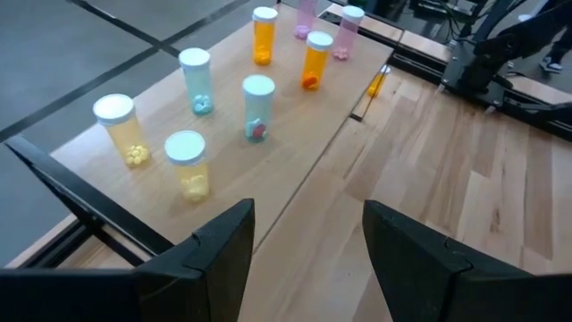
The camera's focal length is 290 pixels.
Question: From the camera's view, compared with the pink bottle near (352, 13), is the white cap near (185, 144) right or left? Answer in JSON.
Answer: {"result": "left"}

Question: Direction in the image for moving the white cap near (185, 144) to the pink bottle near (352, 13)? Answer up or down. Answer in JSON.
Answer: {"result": "up"}

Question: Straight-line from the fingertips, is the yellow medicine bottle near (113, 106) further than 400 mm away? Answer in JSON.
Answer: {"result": false}

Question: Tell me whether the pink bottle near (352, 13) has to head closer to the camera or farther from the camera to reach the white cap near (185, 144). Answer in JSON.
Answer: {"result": "closer"}

